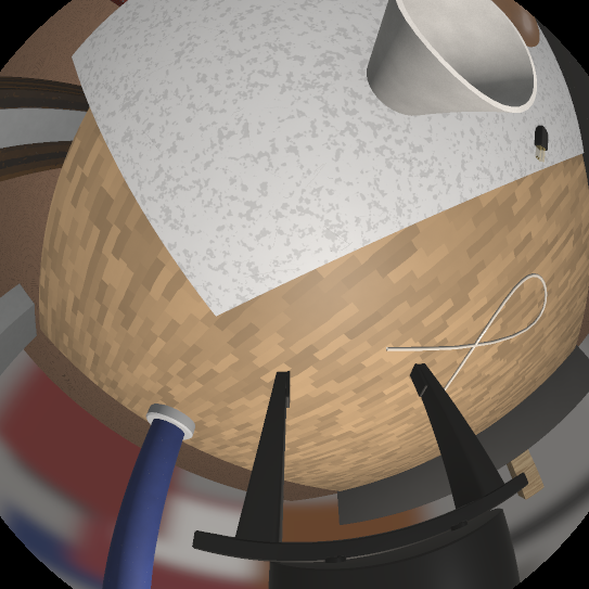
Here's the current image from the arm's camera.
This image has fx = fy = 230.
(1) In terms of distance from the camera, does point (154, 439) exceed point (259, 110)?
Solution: Yes
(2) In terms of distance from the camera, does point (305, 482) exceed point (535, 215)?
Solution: Yes
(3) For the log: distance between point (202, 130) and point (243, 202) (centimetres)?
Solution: 6.8 centimetres
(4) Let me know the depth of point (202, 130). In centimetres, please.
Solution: 13.1 centimetres
